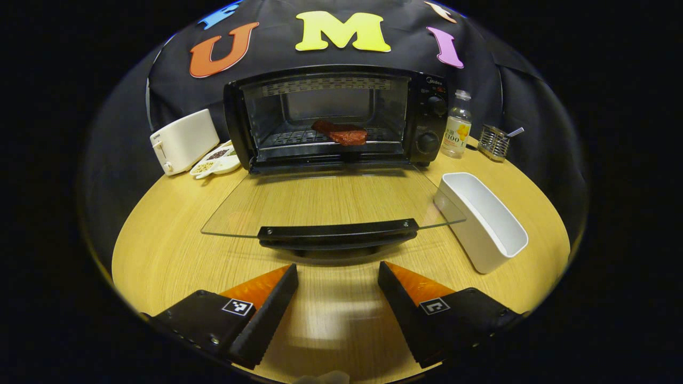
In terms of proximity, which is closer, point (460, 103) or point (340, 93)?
point (460, 103)

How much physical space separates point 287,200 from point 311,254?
11.1cm

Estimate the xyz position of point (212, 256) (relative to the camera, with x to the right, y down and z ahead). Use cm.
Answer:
(-14.7, 8.0, 14.4)

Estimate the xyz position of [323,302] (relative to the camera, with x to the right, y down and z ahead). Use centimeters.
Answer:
(-1.4, 10.2, 11.6)

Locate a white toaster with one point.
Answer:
(183, 141)

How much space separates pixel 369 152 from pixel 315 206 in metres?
0.122

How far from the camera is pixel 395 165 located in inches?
9.94

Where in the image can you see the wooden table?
(160, 250)

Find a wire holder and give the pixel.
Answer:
[494,142]

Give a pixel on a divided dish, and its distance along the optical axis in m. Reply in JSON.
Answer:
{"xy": [217, 160], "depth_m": 0.307}

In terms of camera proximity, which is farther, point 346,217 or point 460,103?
point 460,103

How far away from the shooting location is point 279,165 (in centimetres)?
24.0

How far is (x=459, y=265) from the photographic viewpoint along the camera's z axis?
0.430 ft

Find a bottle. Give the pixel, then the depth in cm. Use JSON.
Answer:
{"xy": [457, 125], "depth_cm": 26.3}

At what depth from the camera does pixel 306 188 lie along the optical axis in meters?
0.241

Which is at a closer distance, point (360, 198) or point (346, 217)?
point (346, 217)

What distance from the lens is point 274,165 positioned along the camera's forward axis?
241 mm

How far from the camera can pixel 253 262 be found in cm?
14.5

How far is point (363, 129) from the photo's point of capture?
24.9cm

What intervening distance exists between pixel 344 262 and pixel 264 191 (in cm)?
16.8

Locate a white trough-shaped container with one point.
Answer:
(483, 221)

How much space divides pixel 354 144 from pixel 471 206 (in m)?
0.196

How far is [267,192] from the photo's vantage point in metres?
0.236
